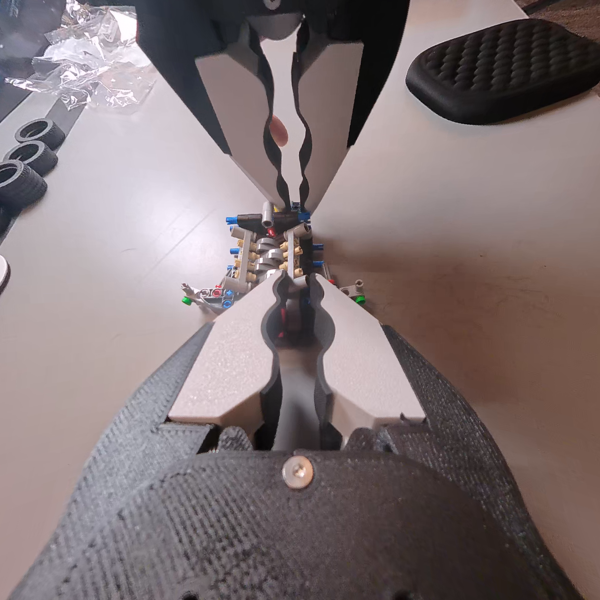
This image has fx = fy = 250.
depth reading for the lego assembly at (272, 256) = 6 in
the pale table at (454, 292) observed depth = 7 in
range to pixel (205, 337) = 3 in
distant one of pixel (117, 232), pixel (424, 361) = Pixel (117, 232)
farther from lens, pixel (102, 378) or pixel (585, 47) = Pixel (585, 47)
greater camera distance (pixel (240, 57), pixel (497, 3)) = Pixel (497, 3)
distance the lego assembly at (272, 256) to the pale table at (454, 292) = 5 in
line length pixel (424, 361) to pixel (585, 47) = 16 in
